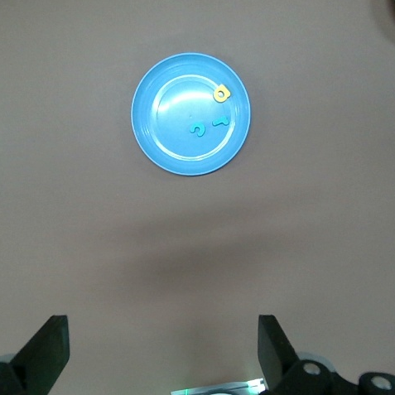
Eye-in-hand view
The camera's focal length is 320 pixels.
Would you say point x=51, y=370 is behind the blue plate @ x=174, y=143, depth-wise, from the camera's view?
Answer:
No.
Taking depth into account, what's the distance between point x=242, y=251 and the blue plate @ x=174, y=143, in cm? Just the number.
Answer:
23.5
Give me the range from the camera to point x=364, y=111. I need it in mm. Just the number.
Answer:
559
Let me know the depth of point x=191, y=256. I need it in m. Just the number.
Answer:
0.601
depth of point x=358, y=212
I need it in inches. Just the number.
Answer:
23.3
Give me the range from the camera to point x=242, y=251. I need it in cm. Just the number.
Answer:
60.2
